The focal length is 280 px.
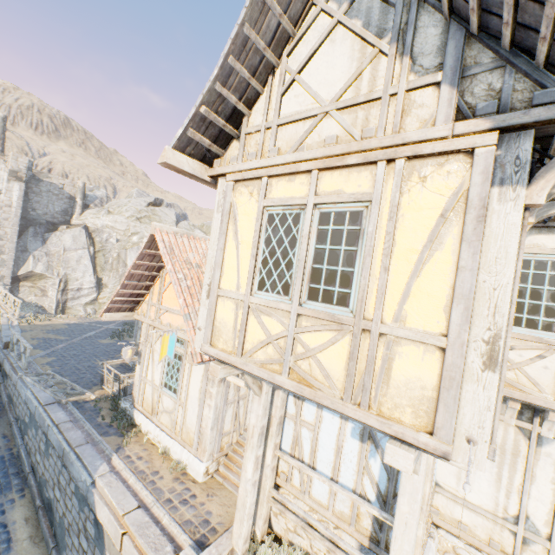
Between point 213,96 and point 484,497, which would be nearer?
point 213,96

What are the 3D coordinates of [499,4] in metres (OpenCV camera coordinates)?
(1.79, -2.20, 2.24)

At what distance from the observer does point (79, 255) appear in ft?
118

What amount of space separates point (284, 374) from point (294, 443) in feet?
10.4

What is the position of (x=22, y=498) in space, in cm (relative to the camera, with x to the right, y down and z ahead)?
(-794, 686, 862)

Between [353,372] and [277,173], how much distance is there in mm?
2845

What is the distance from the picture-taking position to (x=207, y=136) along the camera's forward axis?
4.44 meters

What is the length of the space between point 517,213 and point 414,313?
1217 mm

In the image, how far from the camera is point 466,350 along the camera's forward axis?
8.32 feet

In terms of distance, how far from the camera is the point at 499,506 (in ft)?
16.5

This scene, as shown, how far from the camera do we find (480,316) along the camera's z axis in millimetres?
2498

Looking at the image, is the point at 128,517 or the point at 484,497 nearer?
the point at 484,497

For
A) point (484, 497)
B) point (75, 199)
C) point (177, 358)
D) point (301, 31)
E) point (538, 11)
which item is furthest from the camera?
point (75, 199)

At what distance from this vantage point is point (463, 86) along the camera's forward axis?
107 inches

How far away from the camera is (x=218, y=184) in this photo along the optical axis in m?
4.85

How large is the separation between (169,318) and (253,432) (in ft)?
14.8

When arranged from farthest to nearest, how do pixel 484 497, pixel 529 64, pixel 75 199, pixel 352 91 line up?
1. pixel 75 199
2. pixel 484 497
3. pixel 352 91
4. pixel 529 64

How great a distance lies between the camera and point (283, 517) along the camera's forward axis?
585 cm

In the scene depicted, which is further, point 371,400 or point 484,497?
point 484,497

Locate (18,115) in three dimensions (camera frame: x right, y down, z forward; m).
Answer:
(-72.18, -45.10, 77.38)

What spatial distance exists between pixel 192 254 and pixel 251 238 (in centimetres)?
415

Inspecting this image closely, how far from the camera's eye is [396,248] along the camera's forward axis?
2.98m

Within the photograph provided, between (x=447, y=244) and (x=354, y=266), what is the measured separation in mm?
955
